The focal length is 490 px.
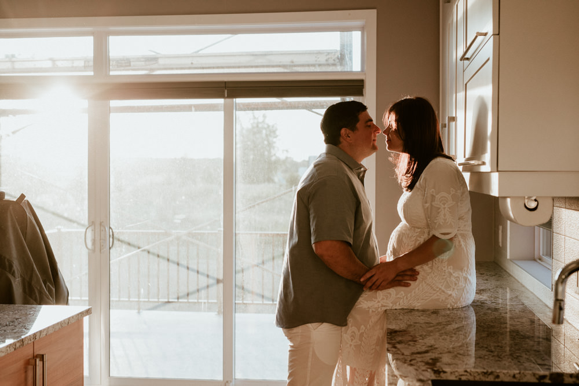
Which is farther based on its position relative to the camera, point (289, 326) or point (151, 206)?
point (151, 206)

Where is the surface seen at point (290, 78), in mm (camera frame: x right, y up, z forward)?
(9, 703, 3018)

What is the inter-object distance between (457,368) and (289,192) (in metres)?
2.06

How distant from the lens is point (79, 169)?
10.6 ft

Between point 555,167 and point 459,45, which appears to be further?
point 459,45

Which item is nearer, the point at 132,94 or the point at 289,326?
the point at 289,326

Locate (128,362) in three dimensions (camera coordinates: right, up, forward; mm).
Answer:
(-1052, -1107, 3191)

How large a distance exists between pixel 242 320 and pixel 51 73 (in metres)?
2.03

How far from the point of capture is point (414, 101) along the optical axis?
180 cm

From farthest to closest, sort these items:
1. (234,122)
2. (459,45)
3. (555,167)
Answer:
1. (234,122)
2. (459,45)
3. (555,167)

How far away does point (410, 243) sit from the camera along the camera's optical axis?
177cm

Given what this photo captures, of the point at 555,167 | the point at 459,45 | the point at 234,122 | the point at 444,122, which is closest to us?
the point at 555,167

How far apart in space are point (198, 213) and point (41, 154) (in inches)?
44.7

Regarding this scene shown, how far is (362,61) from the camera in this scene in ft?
9.89

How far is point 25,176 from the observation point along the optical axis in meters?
3.28

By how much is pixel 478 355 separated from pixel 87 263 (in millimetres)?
2682

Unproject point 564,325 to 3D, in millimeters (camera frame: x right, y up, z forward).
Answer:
(873, -420, 1551)

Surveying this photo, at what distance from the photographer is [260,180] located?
124 inches

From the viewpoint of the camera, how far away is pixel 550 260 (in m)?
2.18

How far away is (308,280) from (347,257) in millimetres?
193

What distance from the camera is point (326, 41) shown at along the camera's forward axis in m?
3.04

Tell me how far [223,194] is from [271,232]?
1.29 feet

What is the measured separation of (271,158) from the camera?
10.3 feet
